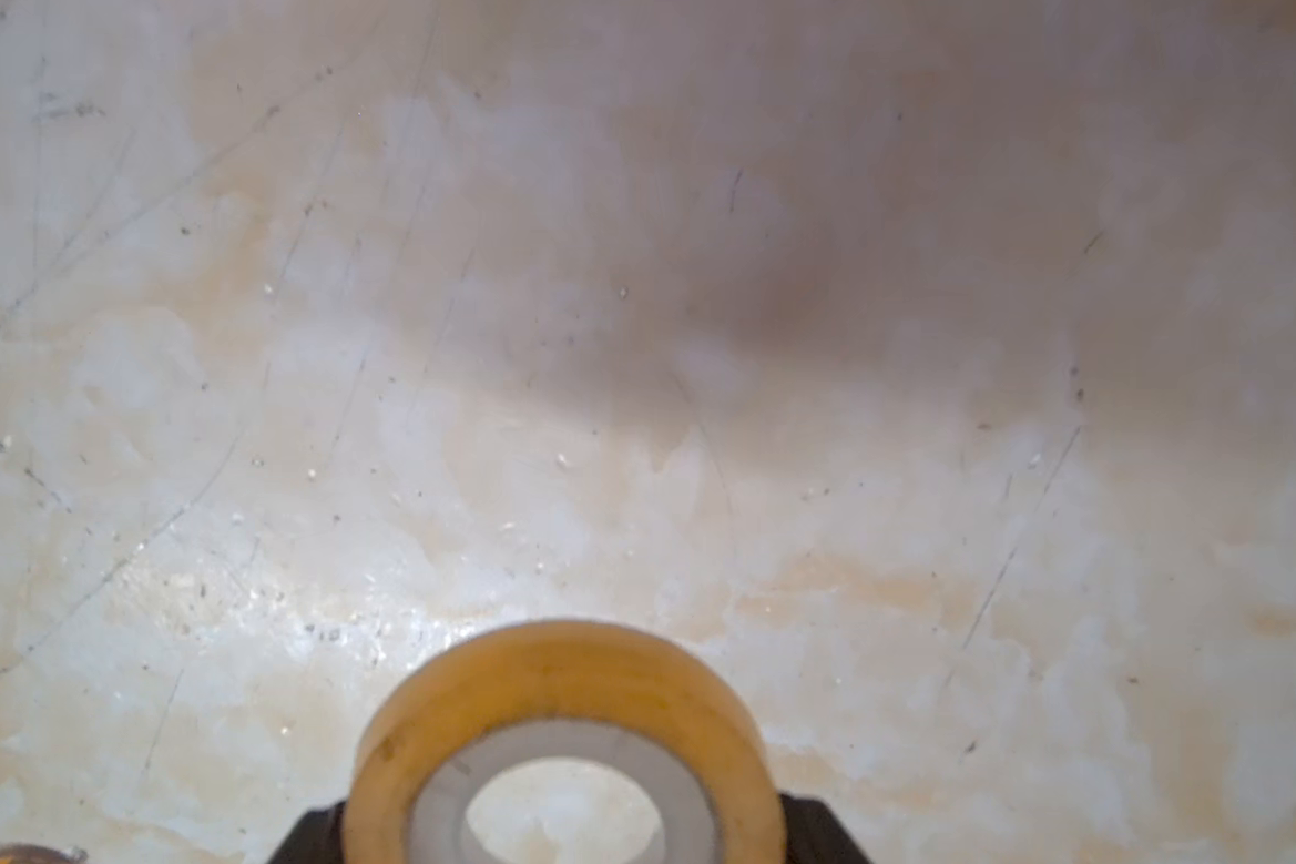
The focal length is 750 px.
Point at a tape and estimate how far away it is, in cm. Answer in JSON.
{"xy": [602, 693], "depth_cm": 8.2}
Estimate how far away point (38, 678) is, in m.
0.20
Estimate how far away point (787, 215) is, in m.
0.17
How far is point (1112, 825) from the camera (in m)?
0.20
